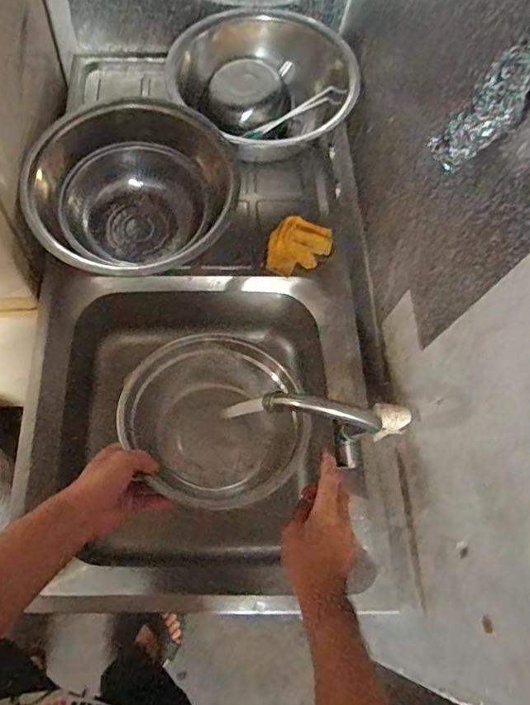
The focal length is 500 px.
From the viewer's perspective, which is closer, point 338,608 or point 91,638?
point 338,608

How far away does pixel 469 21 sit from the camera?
570 mm

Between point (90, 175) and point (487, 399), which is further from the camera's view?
point (90, 175)

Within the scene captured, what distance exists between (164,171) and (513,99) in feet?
1.753

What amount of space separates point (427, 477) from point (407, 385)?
124mm

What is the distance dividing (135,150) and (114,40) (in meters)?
0.353

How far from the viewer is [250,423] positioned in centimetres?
68.2

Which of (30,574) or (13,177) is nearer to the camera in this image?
(30,574)

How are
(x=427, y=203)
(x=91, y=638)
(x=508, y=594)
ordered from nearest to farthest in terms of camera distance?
(x=508, y=594)
(x=427, y=203)
(x=91, y=638)

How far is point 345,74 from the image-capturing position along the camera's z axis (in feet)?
3.012

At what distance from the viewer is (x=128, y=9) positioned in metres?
0.915

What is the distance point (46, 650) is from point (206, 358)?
1.046 meters

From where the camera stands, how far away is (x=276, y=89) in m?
0.900

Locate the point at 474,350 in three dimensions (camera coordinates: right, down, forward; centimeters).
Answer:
(21.1, -0.5, 55.7)

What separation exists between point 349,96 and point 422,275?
1.361 ft

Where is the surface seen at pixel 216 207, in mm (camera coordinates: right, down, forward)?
(-83, -235, 788)

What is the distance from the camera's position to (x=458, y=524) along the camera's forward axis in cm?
59.0

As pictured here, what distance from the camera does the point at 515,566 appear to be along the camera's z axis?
0.495 meters

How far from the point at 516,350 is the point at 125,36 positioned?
0.948 m

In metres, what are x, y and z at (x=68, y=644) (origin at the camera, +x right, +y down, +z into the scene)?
(-0.520, 0.758, 1.261)

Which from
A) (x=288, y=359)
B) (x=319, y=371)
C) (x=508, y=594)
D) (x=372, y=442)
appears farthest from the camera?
(x=288, y=359)

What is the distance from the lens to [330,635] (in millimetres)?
505

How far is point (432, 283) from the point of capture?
643mm
